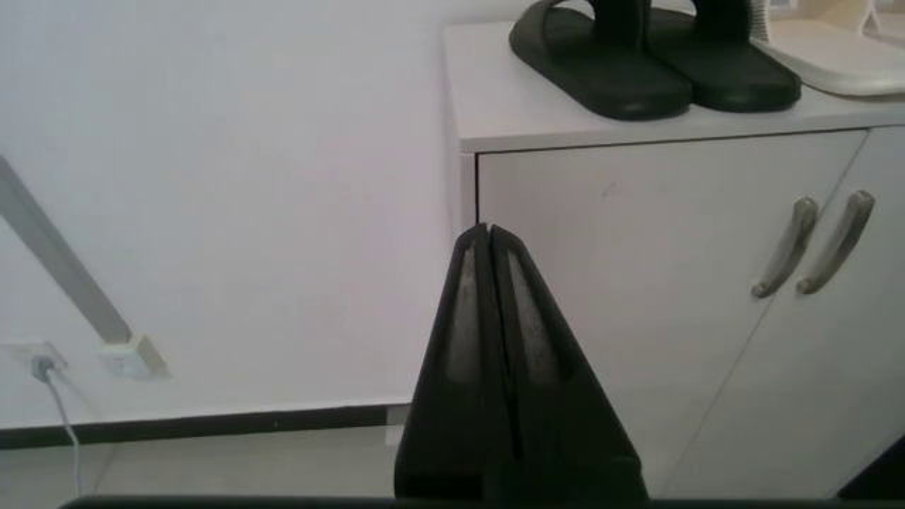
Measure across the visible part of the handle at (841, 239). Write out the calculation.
Actual size: about 8.1 cm
Edges: (808, 295), (868, 194)
Size in the image = sqrt((868 - 808)^2 + (295 - 194)^2) = 117 px
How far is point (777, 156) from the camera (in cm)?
26.6
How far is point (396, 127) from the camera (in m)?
0.500
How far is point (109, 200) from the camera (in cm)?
53.2
